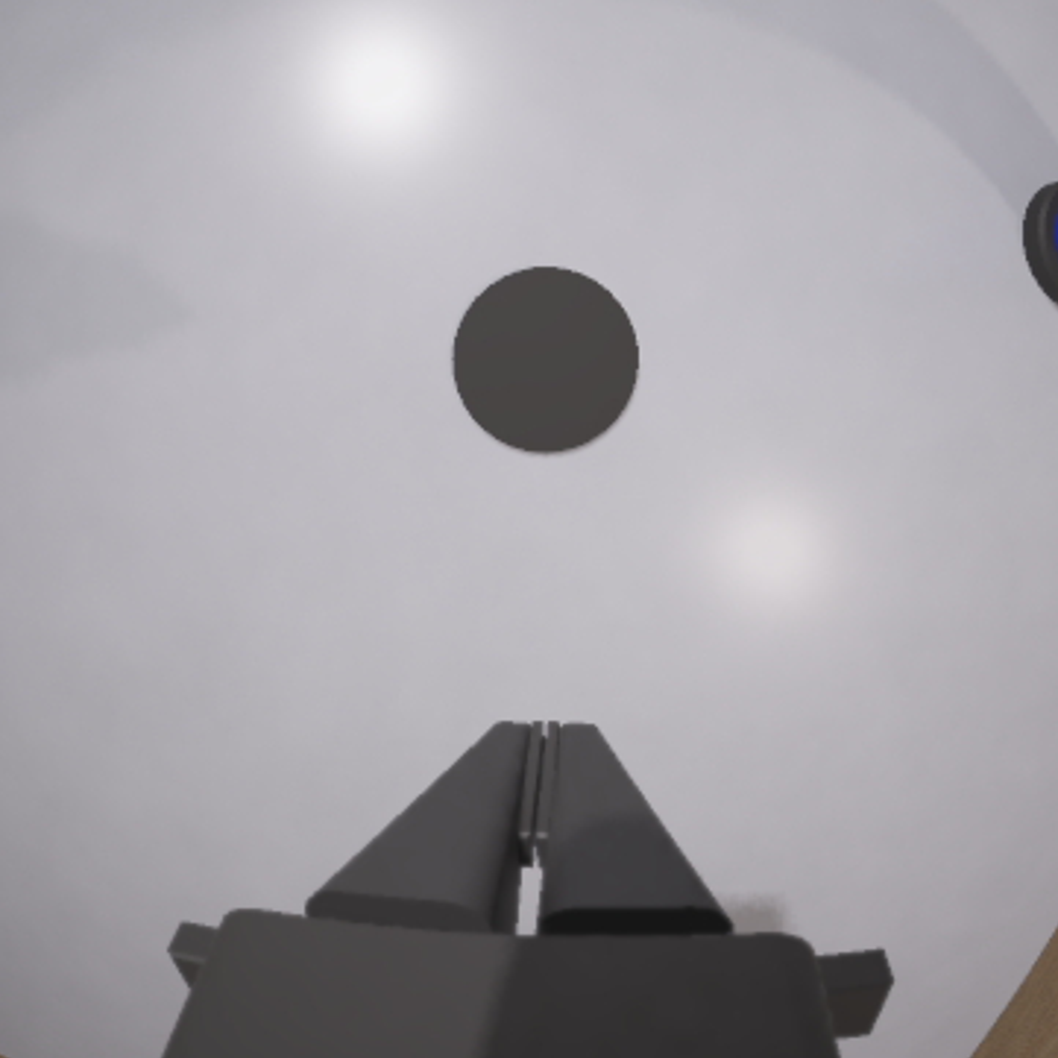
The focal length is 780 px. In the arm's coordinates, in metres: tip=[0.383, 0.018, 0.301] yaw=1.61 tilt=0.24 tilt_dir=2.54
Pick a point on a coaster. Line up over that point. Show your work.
Coaster: pixel (546, 359)
Where the gripper would land: (509, 490)
Gap right in the picture ≈ 0.020 m
Gap up in the picture ≈ 0.070 m
Picture right, in the arm's axes = (cos(yaw), sin(yaw)) = (cos(1.61), sin(1.61)) = (-0.039, 0.999)
Picture up, in the arm's axes = (-sin(yaw), cos(yaw)) = (-0.999, -0.039)
Move = gap right * picture right + gap up * picture up = 0.020 * (-0.039, 0.999) + 0.070 * (-0.999, -0.039) = (-0.071, 0.017) m
New position = tip + move = (0.383, 0.018) + (-0.071, 0.017) = (0.312, 0.035) m
Distance to move = sqrt((-0.071)^2 + 0.017^2) = 0.073 m
Lined up to begin with (within 0.02 m)? 0.073 >= 0.02, so no
